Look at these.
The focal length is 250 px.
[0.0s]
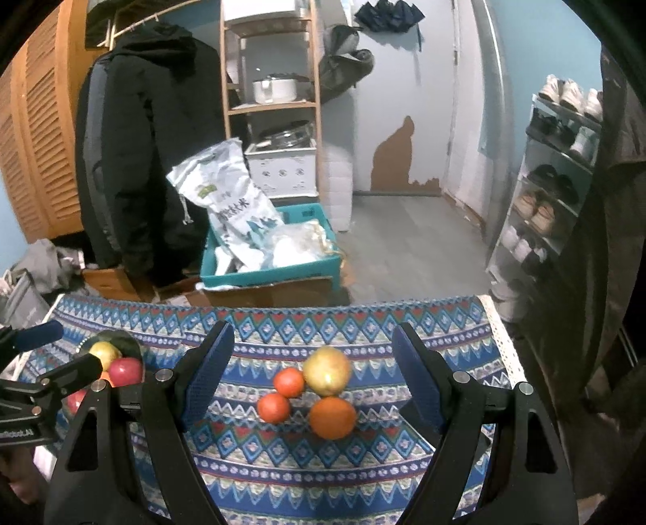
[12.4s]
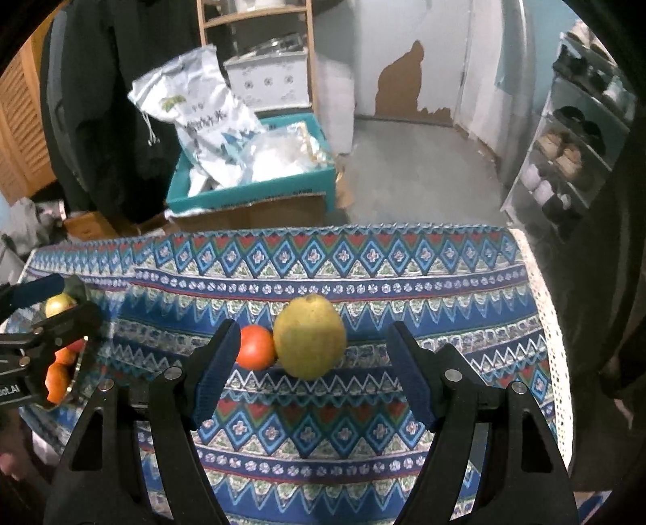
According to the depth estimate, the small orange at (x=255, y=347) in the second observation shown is 225 millimetres from the camera.
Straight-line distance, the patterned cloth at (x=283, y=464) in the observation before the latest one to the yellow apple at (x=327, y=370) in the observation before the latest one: 153 millimetres.
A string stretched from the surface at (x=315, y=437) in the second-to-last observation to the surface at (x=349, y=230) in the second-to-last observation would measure 1152 millimetres.
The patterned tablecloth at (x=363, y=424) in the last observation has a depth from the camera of 210 millimetres.
